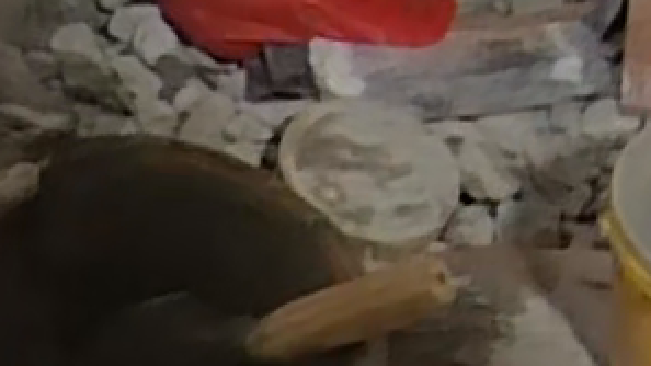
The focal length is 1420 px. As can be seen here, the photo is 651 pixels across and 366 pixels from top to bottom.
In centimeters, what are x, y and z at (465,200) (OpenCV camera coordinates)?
(12.3, 1.5, 125.9)

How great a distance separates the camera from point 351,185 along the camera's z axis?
1.208 meters

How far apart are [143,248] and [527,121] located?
53.0 centimetres

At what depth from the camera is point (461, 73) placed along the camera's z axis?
1346 millimetres

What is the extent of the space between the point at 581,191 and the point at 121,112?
16.84 inches

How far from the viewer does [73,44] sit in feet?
4.519

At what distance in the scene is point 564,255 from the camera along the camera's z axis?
1.187 metres

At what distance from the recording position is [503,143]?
129.6 cm

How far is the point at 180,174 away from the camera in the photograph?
89.4cm

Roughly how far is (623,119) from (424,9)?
0.731 feet

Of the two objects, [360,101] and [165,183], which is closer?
[165,183]

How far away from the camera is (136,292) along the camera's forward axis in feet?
2.921

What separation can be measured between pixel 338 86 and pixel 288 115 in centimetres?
5.9

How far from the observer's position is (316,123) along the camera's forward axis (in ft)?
4.134

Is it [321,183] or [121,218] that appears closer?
[121,218]

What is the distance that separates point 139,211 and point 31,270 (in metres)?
0.077

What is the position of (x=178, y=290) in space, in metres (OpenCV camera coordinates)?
(-0.093, 0.068, 0.897)

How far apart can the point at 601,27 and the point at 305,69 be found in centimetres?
28.2

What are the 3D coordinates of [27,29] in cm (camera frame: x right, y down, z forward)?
(-32.2, -16.6, 151.0)

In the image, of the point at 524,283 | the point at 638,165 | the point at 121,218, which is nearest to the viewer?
the point at 121,218

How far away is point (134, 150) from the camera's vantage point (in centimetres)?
88.5

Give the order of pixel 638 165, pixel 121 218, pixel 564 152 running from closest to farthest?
pixel 121 218, pixel 638 165, pixel 564 152

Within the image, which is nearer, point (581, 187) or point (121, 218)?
point (121, 218)
